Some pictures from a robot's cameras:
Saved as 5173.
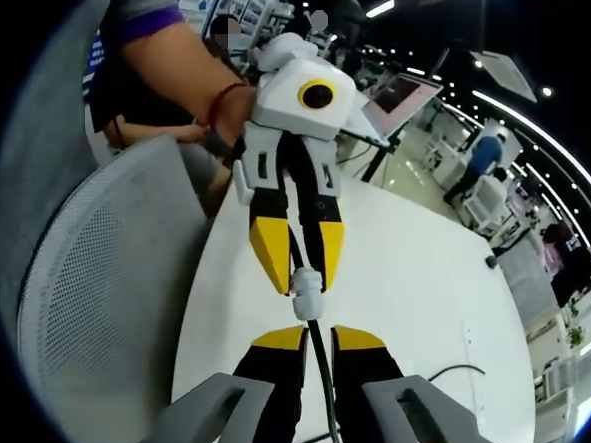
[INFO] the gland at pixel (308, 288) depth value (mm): 122
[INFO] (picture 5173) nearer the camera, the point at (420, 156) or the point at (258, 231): point at (258, 231)
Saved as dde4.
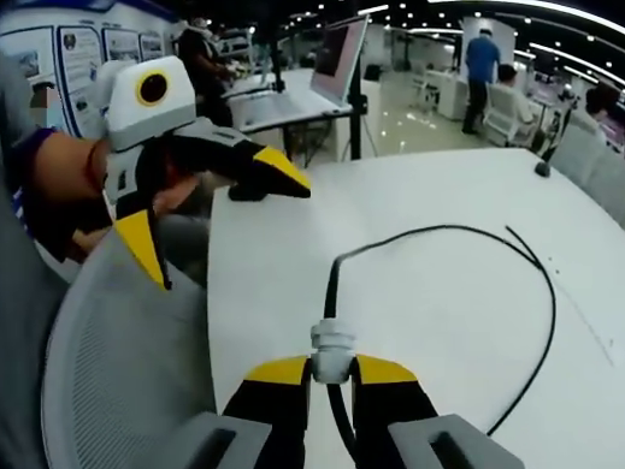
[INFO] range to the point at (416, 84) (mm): 3673
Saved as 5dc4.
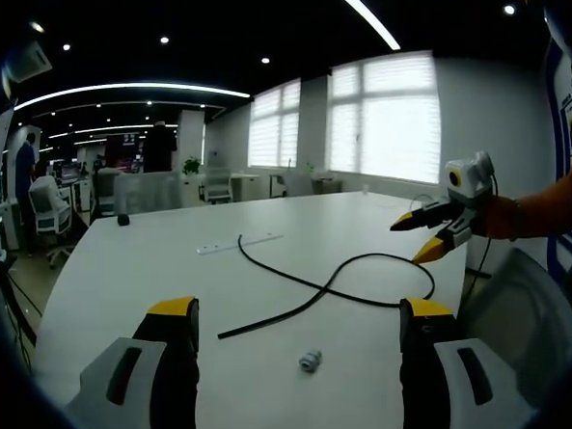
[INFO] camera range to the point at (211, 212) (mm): 980
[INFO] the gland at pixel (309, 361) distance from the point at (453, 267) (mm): 511
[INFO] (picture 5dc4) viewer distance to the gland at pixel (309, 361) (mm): 207
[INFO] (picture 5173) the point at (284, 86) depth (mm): 131
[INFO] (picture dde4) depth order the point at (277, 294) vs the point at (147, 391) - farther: point at (277, 294)
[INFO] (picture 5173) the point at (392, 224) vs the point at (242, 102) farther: point at (392, 224)
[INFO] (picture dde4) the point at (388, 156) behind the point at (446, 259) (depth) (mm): 289
